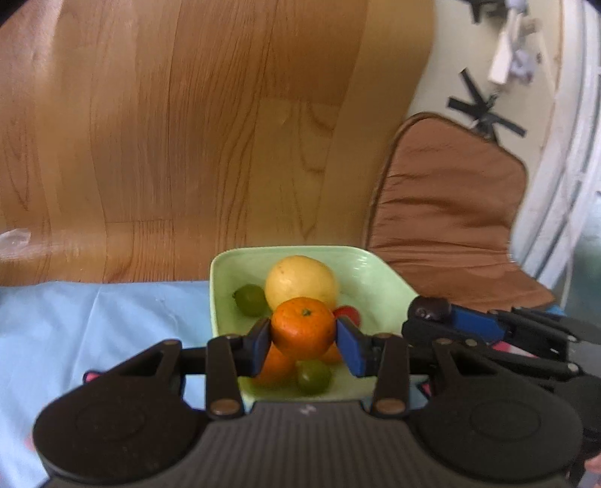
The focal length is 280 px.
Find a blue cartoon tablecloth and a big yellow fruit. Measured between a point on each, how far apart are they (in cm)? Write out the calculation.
Blue cartoon tablecloth: at (94, 323), depth ≈ 20.4 cm
Big yellow fruit: at (301, 282), depth ≈ 22.4 cm
Offset across the image ≈ 20.2 cm
Depth offset = 22.4 − 20.4 = 2.0 cm
Straight-line distance = √(offset across the image² + depth offset²) = √(20.2² + 2.0²) = 20.3 cm
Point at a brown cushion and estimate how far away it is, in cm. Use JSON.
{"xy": [447, 210], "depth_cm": 38.7}
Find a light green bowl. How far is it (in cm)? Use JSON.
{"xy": [379, 278], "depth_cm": 28.4}
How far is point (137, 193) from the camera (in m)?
0.266
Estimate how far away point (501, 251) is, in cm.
47.1
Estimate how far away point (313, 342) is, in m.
0.143
